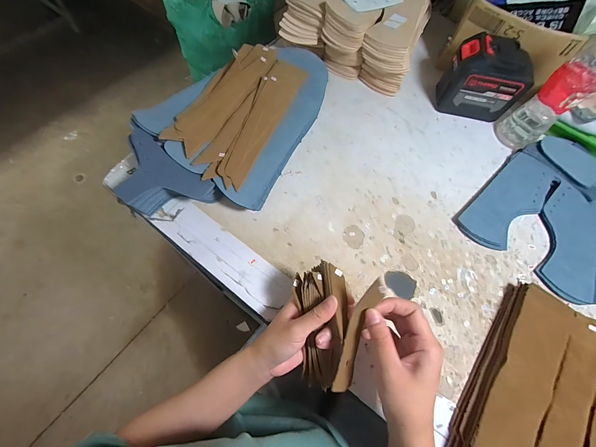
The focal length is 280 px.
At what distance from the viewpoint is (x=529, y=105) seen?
47.8 cm

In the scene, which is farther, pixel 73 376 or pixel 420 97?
pixel 73 376

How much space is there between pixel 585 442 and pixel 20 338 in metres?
1.583

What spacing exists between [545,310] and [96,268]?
1.442 m

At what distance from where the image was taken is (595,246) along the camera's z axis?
1.319ft

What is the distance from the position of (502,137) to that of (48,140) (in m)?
1.880

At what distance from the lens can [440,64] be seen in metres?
0.546

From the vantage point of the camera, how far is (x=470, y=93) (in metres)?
0.463

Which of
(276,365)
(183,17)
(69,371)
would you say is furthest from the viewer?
(69,371)

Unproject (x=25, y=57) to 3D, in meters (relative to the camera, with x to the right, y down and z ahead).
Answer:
(-1.451, -0.882, 1.512)

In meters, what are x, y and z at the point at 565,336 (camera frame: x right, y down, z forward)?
(0.315, 0.134, 0.335)

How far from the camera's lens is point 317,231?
0.402 metres

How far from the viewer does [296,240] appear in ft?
1.289

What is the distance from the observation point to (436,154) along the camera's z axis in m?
0.473

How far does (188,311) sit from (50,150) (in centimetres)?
108.4

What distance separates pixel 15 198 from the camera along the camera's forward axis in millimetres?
1315

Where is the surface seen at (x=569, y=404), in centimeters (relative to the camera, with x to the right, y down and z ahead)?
(29.0, 19.4, 30.4)

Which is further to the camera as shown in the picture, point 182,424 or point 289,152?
point 289,152

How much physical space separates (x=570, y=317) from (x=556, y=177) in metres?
0.227

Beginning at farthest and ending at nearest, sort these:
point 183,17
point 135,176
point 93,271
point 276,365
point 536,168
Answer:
1. point 93,271
2. point 183,17
3. point 536,168
4. point 135,176
5. point 276,365

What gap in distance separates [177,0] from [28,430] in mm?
1498

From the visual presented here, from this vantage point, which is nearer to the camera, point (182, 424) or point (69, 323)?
point (182, 424)

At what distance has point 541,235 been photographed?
0.422 metres
